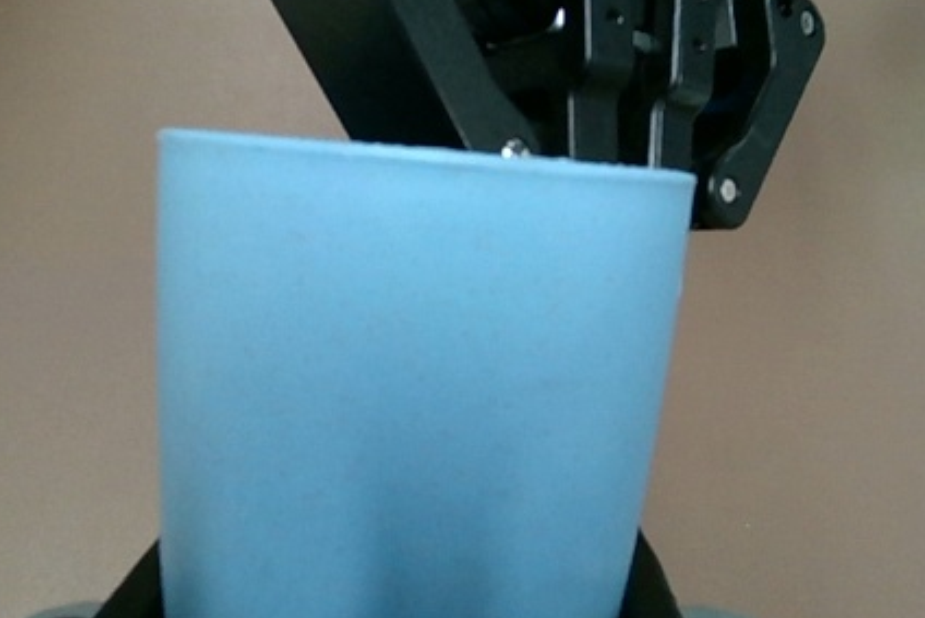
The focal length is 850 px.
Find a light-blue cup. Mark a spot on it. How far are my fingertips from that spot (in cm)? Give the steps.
Where the fingertips would meet: at (407, 545), depth: about 16.4 cm
Light-blue cup: at (417, 341), depth: about 9.5 cm
Ahead = object depth - fingertip depth = 9.5 - 16.4 = -6.9 cm
Right of the fingertips: about 0.6 cm
Down from the fingertips: about -4.9 cm
Straight-line distance = sqrt(ahead^2 + right^2 + down^2) = sqrt((-6.9)^2 + 0.6^2 + (-4.9)^2) = 8.5 cm
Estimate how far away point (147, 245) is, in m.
0.49
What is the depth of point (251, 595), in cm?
10.4
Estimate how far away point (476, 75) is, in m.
0.14
